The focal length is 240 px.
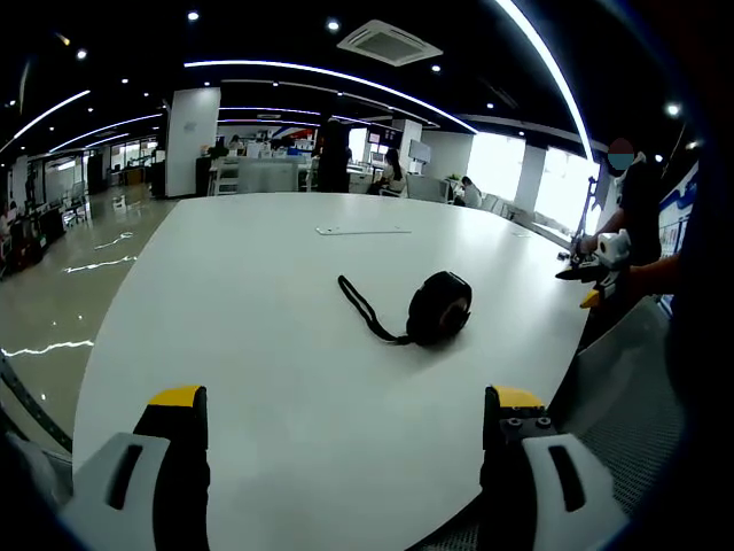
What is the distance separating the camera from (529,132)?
12.576ft

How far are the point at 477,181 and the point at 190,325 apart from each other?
21.926 feet

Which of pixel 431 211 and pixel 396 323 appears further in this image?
pixel 431 211

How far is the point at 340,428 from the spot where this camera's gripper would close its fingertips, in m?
0.097

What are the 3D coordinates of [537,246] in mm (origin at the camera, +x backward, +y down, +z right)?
(-1064, -190, 1007)

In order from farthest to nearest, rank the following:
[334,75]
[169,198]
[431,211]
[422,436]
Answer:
1. [169,198]
2. [334,75]
3. [431,211]
4. [422,436]

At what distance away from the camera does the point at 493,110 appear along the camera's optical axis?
3861 mm

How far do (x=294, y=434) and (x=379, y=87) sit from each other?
580.4cm

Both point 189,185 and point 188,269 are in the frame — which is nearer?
point 188,269

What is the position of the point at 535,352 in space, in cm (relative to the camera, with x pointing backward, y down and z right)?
(-29.2, 11.4, 28.1)

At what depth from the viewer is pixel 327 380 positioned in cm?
22.6

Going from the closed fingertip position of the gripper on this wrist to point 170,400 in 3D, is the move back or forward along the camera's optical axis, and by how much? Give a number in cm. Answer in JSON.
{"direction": "back", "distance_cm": 4.3}

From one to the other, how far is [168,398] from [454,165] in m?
7.054

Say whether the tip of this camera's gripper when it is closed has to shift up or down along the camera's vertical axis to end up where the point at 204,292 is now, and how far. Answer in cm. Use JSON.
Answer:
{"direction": "up", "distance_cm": 4.1}

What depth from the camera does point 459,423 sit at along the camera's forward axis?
0.193 meters

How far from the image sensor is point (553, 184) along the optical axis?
361.1cm

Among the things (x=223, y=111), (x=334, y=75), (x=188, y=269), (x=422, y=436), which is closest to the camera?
(x=422, y=436)

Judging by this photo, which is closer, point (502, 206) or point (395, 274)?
point (395, 274)

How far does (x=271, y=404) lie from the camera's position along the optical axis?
7.45 inches

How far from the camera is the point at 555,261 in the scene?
0.873 m

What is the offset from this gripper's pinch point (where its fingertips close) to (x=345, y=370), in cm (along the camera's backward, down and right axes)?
(-12.6, 3.5, -1.5)

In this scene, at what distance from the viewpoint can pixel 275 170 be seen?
1575mm

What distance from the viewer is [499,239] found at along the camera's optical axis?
946 mm

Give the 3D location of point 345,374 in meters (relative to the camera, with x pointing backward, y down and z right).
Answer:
(-0.237, 0.097, -0.011)

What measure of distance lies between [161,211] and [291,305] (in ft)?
14.600

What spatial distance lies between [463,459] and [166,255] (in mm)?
579

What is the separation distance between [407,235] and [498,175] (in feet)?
19.324
